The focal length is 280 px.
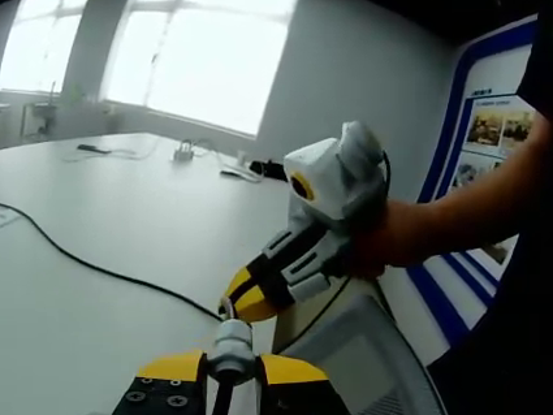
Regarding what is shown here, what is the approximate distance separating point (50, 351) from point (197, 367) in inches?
11.13

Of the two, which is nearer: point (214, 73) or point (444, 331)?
point (444, 331)

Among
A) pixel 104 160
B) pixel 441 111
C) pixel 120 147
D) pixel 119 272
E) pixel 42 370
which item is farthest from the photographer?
pixel 441 111

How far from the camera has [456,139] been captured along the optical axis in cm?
177.0

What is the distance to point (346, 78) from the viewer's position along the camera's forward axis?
2.138 m

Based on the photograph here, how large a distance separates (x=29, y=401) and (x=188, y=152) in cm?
143.2

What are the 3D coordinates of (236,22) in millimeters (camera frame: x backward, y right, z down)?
(-2164, -296, -1757)

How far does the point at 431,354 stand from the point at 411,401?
1645 millimetres

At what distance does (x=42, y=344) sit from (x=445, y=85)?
289.0 cm

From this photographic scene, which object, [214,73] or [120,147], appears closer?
[120,147]

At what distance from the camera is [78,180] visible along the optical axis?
703 millimetres

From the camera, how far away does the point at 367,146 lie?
199mm

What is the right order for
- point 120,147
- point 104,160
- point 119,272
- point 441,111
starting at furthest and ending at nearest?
point 441,111
point 120,147
point 104,160
point 119,272

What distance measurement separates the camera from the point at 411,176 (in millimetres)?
2231

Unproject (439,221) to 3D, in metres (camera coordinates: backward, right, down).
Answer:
(-0.243, 0.165, 0.010)

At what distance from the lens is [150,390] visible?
0.223 ft

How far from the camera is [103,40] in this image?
2.233 meters

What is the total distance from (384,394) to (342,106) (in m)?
2.293

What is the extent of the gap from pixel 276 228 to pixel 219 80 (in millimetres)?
1975

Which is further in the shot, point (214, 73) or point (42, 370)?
point (214, 73)

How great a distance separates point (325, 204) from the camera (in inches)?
8.49

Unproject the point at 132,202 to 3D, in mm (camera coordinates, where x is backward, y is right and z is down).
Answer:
(-690, -398, -20)

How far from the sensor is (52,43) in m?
2.240
